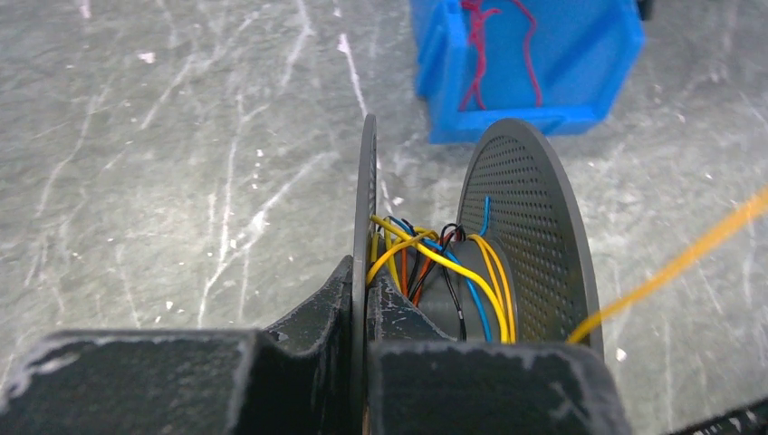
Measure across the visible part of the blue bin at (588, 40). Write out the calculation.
Physical size ≈ 16.7 cm
Edge pixels: (417, 71), (628, 71)
Size in pixels = 628 - 417 = 211 px
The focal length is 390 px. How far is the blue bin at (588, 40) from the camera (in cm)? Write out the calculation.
Depth = focal length * physical size / size in pixels = 390 * 16.7 / 211 = 30.9 cm
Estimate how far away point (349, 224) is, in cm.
34.0
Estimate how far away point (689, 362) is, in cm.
35.6
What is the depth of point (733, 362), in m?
0.36
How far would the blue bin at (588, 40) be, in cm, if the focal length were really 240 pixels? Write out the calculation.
Depth = focal length * physical size / size in pixels = 240 * 16.7 / 211 = 19.0 cm
